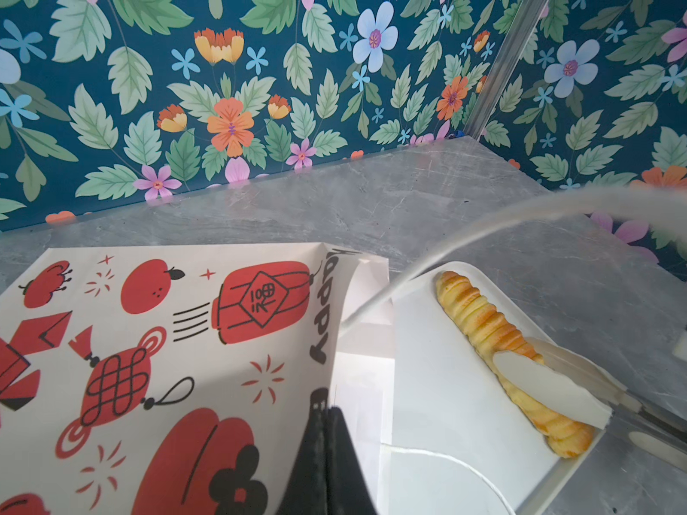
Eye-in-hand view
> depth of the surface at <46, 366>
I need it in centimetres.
15.3
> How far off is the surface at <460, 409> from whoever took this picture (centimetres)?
29.2
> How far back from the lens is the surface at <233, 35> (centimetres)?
36.8
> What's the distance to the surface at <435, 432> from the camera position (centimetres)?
27.4
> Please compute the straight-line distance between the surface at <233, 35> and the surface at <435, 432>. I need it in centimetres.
49.0
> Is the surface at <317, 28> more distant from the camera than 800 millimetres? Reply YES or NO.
NO
